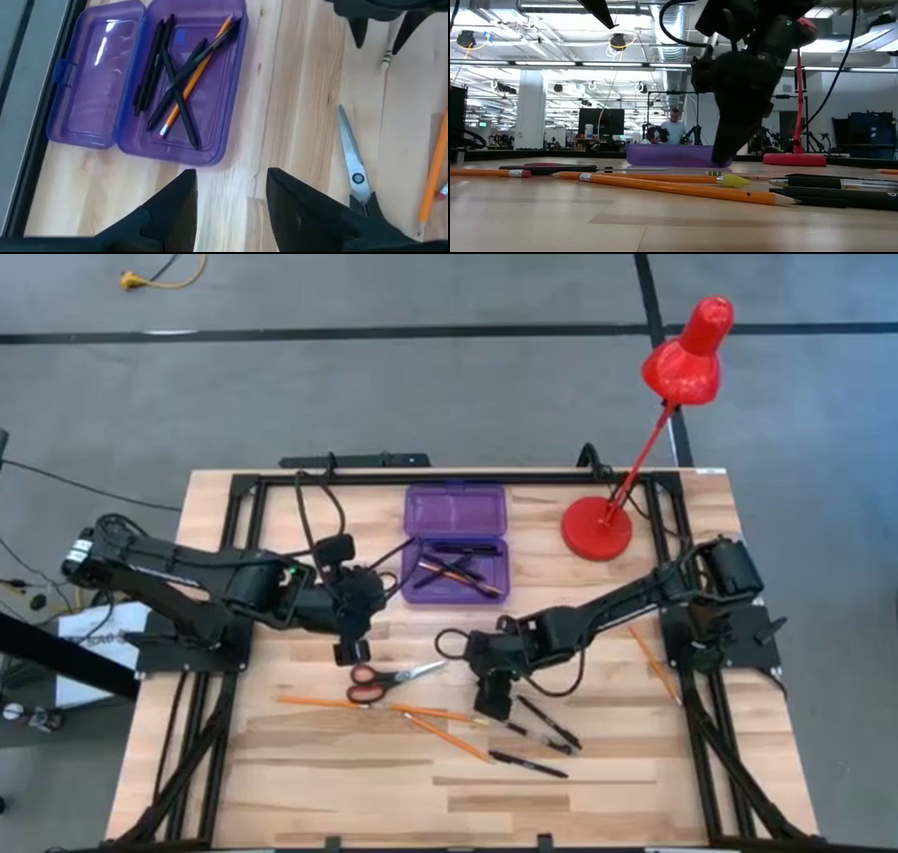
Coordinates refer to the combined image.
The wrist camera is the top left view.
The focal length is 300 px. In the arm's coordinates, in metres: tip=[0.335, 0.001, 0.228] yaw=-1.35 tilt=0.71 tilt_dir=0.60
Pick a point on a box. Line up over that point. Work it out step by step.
Box: at (151, 78)
Where the gripper would land: (283, 209)
Error right in the image ~ -0.158 m
Error up in the image ~ 0.174 m
Image right, in the arm's axes = (cos(yaw), sin(yaw)) = (cos(-1.35), sin(-1.35)) = (0.219, -0.976)
Image up, in the arm's axes = (-sin(yaw), cos(yaw)) = (0.976, 0.219)
Move = error right * image right + error up * image up = -0.158 * (0.219, -0.976) + 0.174 * (0.976, 0.219) = (0.135, 0.192) m
Target = tip + move = (0.335, 0.001) + (0.135, 0.192) = (0.470, 0.193) m
Length of the move = sqrt(0.135**2 + 0.192**2) = 0.235 m
Lined up before moving (within 0.02 m)? 0.235 >= 0.02, so no
